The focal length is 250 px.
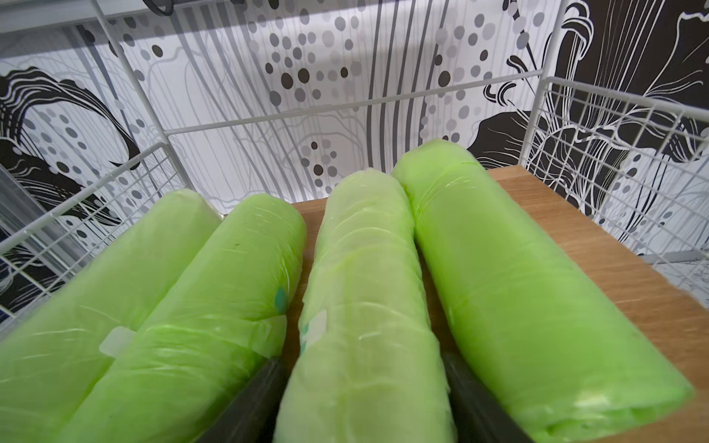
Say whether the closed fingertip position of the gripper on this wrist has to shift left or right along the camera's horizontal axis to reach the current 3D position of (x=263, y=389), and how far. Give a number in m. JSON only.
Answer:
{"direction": "left", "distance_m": 0.029}

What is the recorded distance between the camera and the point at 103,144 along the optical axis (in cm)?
34.3

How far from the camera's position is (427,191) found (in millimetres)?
135

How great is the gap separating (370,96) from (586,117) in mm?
284

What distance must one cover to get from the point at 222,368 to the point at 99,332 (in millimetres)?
56

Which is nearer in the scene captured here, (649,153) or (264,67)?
(264,67)

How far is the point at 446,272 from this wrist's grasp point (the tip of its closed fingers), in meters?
0.05

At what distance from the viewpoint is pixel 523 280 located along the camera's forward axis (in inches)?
3.29

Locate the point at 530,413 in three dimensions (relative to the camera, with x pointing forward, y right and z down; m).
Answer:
(0.064, 0.044, 0.046)

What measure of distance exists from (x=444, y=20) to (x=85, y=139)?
0.48 metres

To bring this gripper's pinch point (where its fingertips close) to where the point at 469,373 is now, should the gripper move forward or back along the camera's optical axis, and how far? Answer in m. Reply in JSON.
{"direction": "back", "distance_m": 0.017}

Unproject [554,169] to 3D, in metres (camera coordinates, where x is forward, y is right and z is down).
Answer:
(0.368, 0.289, -0.074)

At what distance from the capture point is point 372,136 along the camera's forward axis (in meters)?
0.34

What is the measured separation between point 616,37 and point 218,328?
1.470 feet

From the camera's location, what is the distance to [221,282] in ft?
0.34

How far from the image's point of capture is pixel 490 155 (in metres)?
0.36

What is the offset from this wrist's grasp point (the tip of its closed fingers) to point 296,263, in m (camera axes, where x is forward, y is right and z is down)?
(0.040, -0.034, -0.030)

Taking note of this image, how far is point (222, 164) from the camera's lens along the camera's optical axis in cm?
36.2

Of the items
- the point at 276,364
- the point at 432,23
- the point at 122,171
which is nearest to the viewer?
the point at 276,364

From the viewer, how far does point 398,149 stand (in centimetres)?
35.2

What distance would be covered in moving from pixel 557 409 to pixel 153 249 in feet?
0.54

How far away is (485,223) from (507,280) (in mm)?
26

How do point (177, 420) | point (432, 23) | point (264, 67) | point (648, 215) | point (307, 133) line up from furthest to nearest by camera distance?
point (648, 215) → point (307, 133) → point (264, 67) → point (432, 23) → point (177, 420)

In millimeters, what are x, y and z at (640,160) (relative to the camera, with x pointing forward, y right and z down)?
(357, 403, -84)

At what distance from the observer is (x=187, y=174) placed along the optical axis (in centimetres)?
37.0

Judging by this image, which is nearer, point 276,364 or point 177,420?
point 177,420
